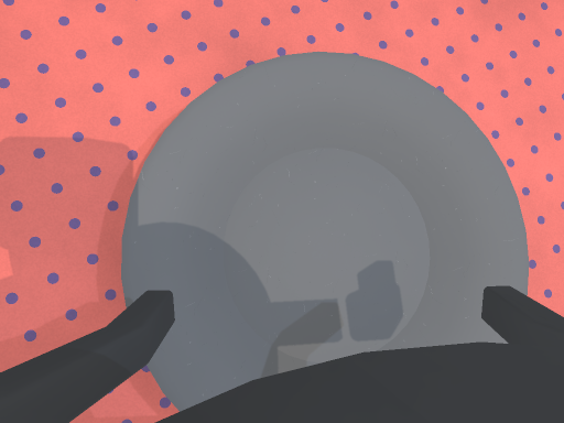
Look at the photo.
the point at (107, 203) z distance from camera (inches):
6
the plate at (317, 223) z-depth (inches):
6
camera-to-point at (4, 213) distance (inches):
6
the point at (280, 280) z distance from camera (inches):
6
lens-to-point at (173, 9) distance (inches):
6
